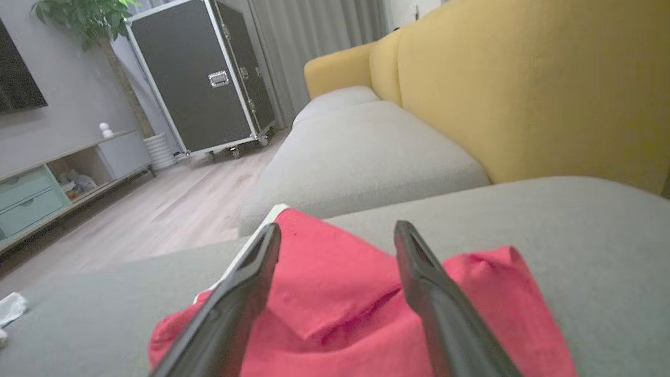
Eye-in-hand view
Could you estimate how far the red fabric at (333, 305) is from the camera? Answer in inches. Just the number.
7.8

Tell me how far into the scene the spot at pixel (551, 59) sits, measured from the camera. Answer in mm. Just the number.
441

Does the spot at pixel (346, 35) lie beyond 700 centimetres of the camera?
No.

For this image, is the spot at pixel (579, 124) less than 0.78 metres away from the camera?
Yes.

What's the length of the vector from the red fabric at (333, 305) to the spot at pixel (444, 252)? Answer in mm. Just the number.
144

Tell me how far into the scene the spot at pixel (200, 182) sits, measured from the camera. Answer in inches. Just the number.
88.3

